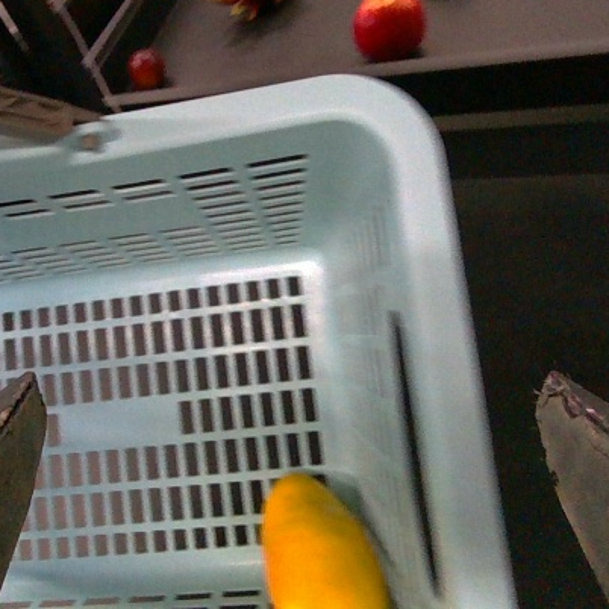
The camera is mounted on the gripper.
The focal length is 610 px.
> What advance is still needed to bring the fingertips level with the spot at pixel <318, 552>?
10.8 cm
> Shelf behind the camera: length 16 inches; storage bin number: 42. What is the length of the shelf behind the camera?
The shelf behind the camera is 16 inches long.
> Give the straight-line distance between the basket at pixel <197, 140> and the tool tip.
13.2 cm
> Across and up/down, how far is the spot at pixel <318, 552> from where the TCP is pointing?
3.7 cm right, 20.9 cm down
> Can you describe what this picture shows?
A gripper is above a pale plastic basket with a yellow-orange fruit-like item in it, and some red round items lie on a dark surface behind.
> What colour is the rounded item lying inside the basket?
Yellow-orange
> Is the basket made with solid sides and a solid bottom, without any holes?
No, the basket has rows of slots in its sides and bottom.
